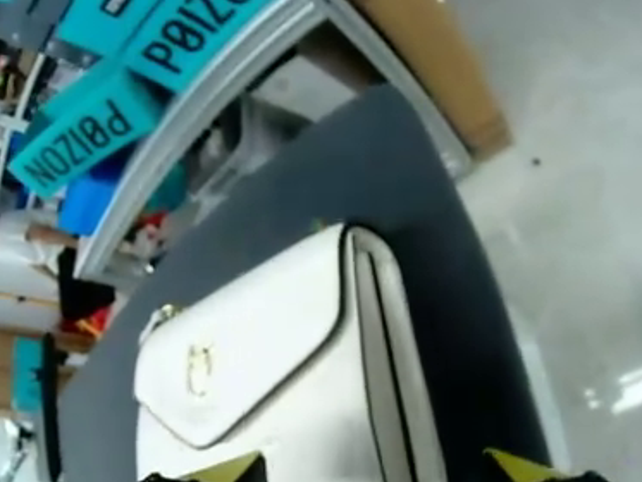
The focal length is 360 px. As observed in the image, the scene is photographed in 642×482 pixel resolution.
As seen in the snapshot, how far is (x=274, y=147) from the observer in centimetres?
122.7

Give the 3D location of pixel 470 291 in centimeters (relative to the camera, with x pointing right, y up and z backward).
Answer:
(6.8, -2.2, -15.5)

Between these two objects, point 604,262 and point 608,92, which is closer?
point 604,262

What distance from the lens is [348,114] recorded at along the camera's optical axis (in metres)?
0.259

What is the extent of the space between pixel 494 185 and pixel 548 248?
234 millimetres

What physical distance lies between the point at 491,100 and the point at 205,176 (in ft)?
2.978

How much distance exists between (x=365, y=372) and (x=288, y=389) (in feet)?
0.117

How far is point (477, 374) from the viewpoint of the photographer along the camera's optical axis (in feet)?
0.459

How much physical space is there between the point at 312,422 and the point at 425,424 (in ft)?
0.147

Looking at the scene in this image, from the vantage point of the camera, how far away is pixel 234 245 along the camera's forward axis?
0.298 m

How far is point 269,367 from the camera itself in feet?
0.459

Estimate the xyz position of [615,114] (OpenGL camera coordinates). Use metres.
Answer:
(0.757, 0.400, -0.712)

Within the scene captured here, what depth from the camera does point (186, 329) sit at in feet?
0.637

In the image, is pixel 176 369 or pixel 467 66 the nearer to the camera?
pixel 176 369

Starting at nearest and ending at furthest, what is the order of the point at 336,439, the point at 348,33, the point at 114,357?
the point at 336,439
the point at 114,357
the point at 348,33

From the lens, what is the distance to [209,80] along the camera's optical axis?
0.619 metres

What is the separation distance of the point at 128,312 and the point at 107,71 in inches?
18.32

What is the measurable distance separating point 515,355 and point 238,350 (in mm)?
123

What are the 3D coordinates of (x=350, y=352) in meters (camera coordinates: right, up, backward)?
(0.010, -0.038, -0.122)

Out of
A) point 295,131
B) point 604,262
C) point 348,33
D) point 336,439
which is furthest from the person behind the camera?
point 295,131

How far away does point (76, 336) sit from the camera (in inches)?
108.22

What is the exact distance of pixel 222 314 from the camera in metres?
0.174
